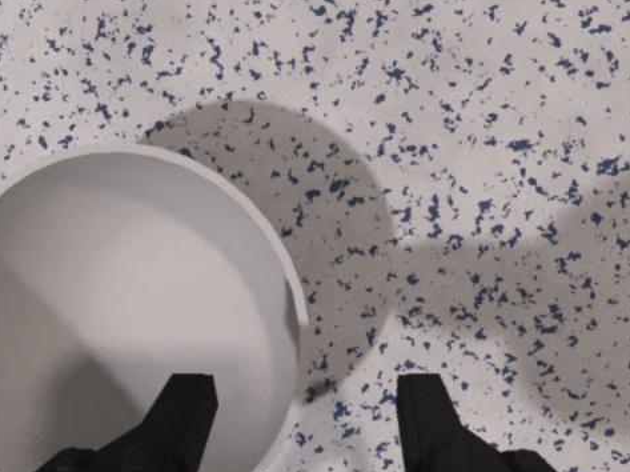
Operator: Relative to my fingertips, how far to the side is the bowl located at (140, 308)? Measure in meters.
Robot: left 0.075
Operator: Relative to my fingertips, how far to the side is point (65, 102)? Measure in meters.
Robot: left 0.111
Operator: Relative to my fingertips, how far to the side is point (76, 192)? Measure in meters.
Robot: left 0.086
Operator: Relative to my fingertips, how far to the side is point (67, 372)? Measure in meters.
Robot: left 0.099
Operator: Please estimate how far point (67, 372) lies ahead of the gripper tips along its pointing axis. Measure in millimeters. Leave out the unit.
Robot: 43
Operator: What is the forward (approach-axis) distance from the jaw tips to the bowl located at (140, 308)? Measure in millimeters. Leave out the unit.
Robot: 64
